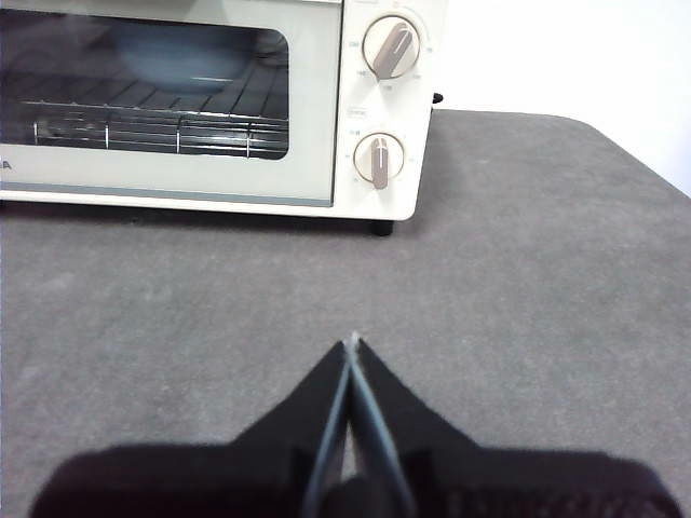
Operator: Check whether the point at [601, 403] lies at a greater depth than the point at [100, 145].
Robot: No
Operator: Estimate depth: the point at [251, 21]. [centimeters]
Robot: 29.9 cm
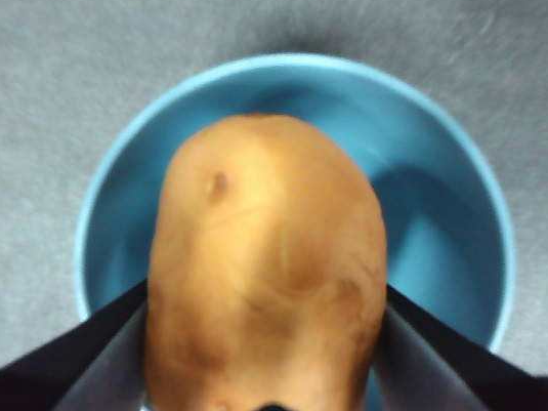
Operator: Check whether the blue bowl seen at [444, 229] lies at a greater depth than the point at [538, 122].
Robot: No
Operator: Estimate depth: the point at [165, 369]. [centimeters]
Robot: 9.1 cm
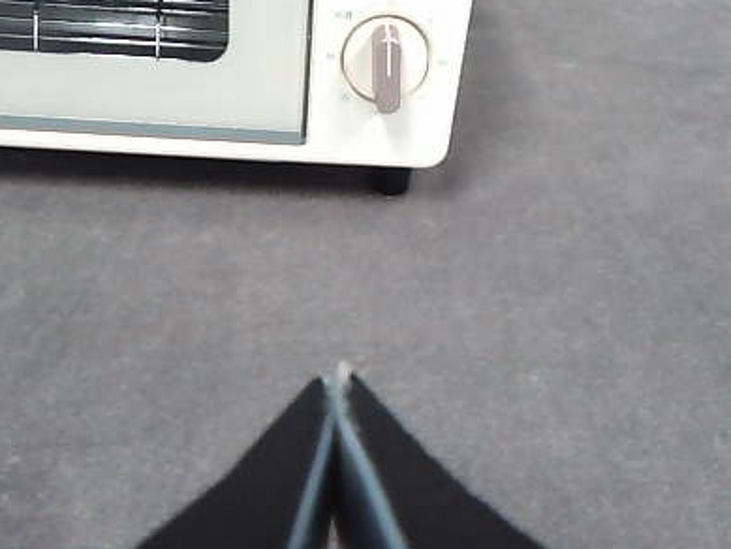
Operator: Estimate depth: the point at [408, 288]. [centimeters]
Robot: 35.5 cm
